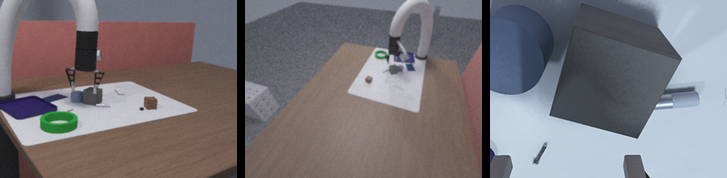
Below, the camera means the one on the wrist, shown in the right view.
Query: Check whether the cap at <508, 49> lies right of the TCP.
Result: No.
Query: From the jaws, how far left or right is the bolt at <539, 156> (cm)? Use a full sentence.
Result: Laterally, the bolt at <539, 156> lies away from the gripper tips by 2.9 centimetres to the left.
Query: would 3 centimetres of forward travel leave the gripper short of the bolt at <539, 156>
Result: Yes.
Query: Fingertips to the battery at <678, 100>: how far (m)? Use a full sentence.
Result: The Euclidean distance from the gripper fingertips to the battery at <678, 100> is 0.081 metres.
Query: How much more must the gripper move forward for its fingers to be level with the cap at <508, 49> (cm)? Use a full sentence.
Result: Measured along the approach axis, the fingertips are short of the cap at <508, 49> by 2.1 centimetres.
